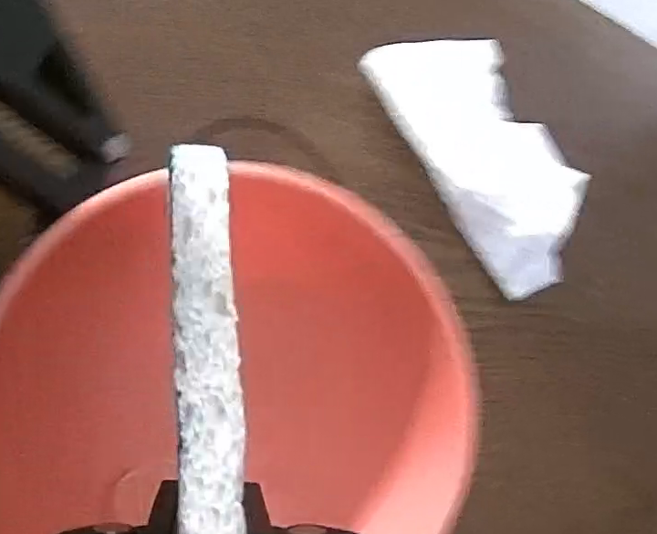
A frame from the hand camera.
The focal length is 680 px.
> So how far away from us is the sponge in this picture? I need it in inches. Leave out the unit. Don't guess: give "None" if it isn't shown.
4.4
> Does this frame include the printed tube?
no
